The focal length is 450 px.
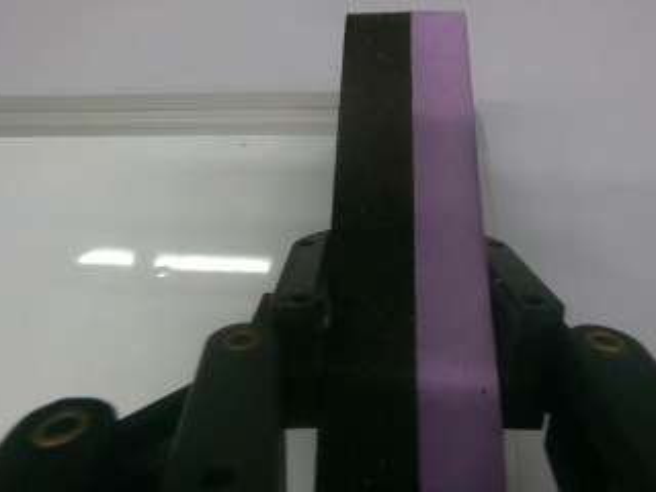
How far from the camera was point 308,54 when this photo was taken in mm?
180

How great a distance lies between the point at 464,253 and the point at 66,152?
0.145m

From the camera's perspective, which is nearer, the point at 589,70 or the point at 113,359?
the point at 113,359

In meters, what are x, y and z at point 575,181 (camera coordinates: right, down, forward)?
(0.084, -0.022, 0.146)

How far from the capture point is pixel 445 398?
69mm

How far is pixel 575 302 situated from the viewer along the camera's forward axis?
13.0cm

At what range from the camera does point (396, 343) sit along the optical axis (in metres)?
0.073

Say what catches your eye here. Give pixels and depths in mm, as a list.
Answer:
- eraser [413, 247]: 79 mm

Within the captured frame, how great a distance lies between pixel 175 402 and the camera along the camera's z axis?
0.230 ft

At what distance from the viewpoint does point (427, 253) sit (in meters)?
0.079

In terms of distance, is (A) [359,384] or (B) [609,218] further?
(B) [609,218]

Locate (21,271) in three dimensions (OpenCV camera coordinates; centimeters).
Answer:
(-9.5, 0.8, 14.3)

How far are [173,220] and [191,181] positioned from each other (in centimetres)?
1.5

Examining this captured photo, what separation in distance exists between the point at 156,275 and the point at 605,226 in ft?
0.467

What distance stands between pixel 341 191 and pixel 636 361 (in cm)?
5.4

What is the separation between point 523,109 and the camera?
6.31 inches

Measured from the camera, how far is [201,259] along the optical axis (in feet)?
0.456

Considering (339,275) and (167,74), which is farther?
(167,74)
